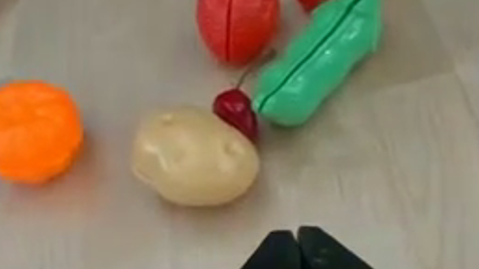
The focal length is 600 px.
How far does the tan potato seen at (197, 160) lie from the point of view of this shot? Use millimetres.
The tan potato seen at (197, 160) is at a depth of 249 millimetres.
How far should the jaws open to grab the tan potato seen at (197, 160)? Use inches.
To fit around the tan potato seen at (197, 160), the fingers should spread 2.2 inches.
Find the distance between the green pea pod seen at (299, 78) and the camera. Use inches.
Seen from the camera, the green pea pod seen at (299, 78) lies at a depth of 10.5 inches.
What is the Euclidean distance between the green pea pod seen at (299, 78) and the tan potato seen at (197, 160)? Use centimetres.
The estimated distance from the tan potato seen at (197, 160) to the green pea pod seen at (299, 78) is 6.0 centimetres.
